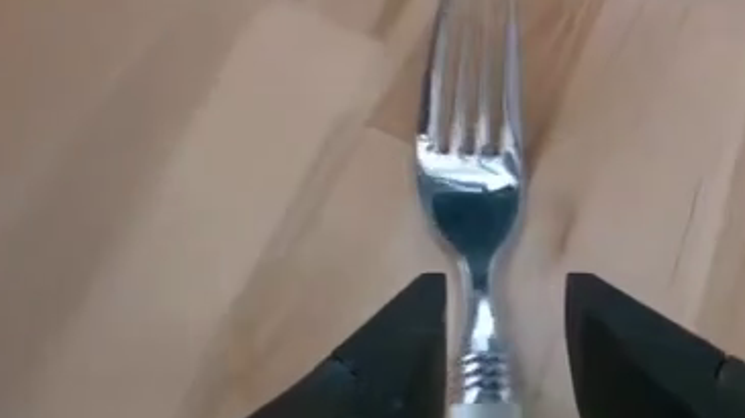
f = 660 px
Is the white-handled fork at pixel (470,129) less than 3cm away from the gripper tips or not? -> nope
